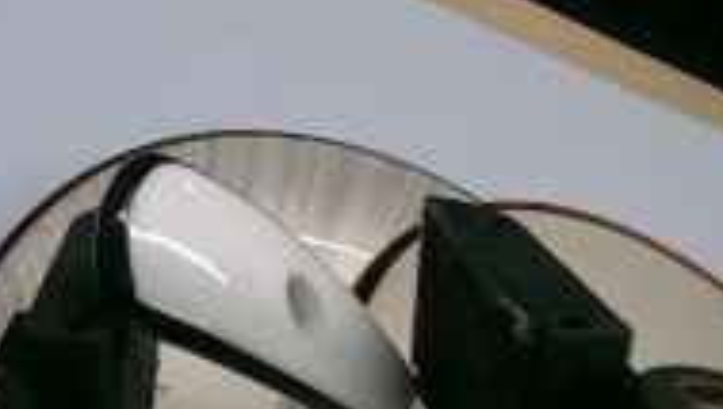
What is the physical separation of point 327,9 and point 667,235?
0.153 m

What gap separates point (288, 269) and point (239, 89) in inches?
6.53

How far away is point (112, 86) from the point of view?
22.0 cm

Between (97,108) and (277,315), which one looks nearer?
(277,315)

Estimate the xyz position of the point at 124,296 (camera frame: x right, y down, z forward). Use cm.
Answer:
(-2.3, 0.9, 7.8)

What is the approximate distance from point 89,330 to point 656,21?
1.292m

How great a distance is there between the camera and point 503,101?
333 mm

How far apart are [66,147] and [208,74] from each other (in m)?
0.060

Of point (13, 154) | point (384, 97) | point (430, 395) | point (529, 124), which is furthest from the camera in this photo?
point (529, 124)

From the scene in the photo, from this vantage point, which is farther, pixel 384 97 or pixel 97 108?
pixel 384 97

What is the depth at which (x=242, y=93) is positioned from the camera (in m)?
0.248

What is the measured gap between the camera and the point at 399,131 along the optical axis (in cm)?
27.8

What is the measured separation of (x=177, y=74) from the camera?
23.8 cm

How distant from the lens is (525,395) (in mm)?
80

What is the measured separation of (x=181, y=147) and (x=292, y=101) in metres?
0.087

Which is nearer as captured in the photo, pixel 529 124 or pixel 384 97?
pixel 384 97

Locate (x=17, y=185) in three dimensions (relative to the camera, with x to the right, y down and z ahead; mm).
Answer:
(-78, -5, 181)

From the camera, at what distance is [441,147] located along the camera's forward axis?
286mm

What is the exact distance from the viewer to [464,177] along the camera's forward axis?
0.281 metres

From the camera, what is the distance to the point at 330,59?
0.287m

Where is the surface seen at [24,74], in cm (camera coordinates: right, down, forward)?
(-8.6, -3.4, 20.5)

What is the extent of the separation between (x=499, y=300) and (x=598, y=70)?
397 mm

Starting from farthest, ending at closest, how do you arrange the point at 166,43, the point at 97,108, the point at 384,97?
the point at 384,97
the point at 166,43
the point at 97,108
